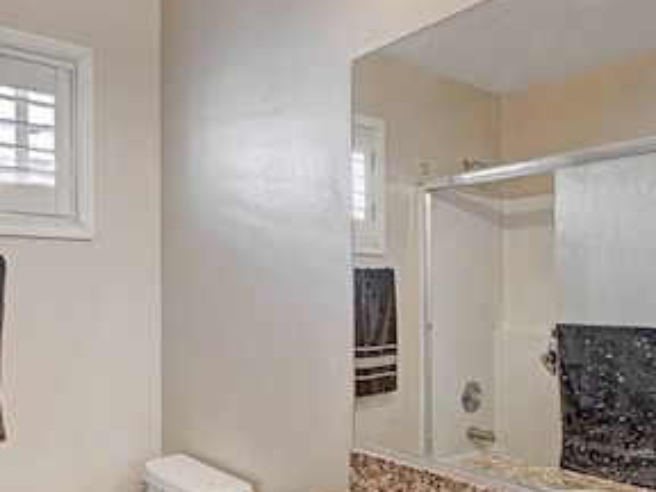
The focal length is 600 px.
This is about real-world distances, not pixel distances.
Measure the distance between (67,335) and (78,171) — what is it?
53 centimetres

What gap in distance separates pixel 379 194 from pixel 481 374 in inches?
16.9

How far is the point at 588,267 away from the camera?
1.05m

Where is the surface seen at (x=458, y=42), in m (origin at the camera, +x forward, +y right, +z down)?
(1.22, 0.23, -0.38)

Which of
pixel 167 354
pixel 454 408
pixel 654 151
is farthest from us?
pixel 167 354

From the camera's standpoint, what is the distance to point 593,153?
41.8 inches

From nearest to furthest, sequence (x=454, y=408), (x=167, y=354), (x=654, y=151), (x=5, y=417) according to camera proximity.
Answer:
(x=654, y=151) < (x=454, y=408) < (x=5, y=417) < (x=167, y=354)

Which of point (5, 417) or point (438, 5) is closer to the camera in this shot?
point (438, 5)

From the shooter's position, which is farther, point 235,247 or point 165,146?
point 165,146

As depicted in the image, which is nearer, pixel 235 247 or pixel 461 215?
pixel 461 215

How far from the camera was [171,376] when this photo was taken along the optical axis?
1938 mm

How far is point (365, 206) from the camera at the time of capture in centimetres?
136

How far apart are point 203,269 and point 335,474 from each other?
0.75 m

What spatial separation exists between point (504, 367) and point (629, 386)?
0.21 metres

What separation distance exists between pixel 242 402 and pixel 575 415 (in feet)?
2.90

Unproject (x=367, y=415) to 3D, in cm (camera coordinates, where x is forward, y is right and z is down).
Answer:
(133, 8, 38)

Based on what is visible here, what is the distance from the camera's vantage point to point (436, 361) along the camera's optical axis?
4.15ft

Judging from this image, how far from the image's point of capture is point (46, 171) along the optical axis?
1779 millimetres

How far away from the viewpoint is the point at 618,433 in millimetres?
1007

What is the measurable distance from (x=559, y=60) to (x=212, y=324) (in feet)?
3.68

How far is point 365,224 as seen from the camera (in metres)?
1.36

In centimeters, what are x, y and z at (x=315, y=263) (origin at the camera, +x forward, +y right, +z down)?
(145, -4, 5)

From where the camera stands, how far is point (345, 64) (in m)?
1.41
